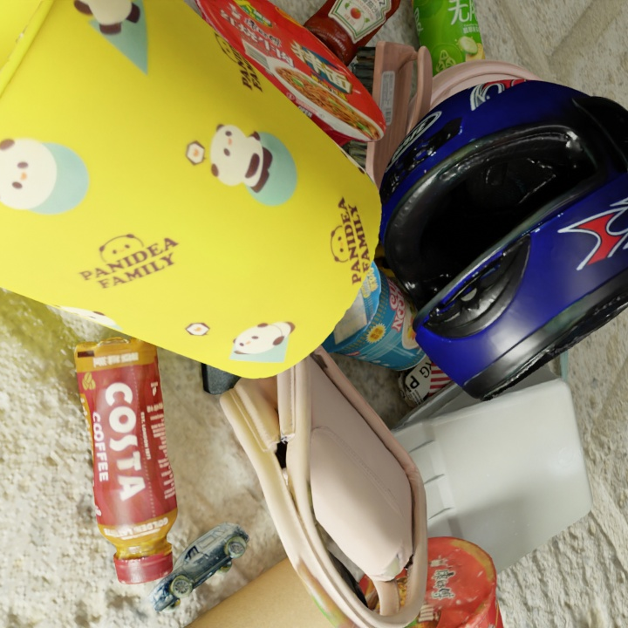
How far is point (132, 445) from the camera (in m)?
0.55
